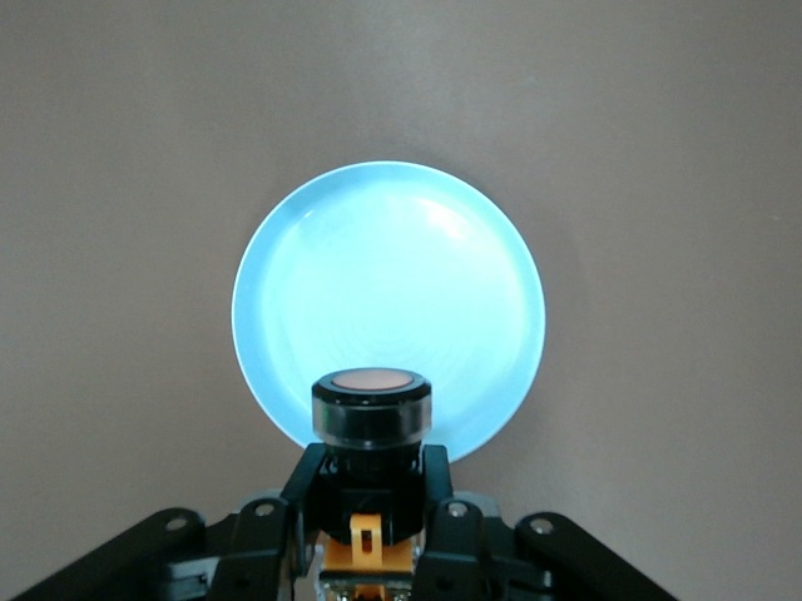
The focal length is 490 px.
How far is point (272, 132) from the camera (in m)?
0.301
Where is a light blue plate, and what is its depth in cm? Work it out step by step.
Pixel: (385, 266)
Edges: (233, 291), (544, 323)
Span in pixels = sqrt((544 - 233)**2 + (323 - 291)**2) = 313 px
Real span ~ 18.5 cm
Distance = focal length * real span / span in pixels = 490 * 18.5 / 313 = 29.0 cm
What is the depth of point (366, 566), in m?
0.133
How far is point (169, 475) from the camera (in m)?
0.326
